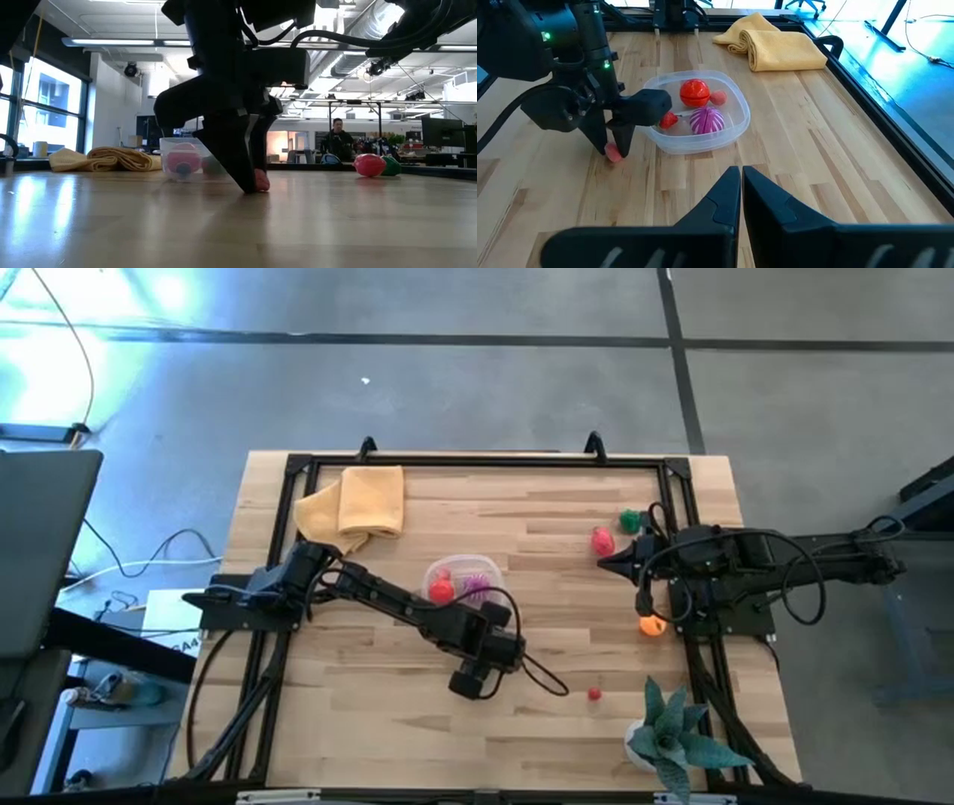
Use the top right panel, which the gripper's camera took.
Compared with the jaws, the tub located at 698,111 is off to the left.
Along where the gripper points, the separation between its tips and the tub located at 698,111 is 286 mm.
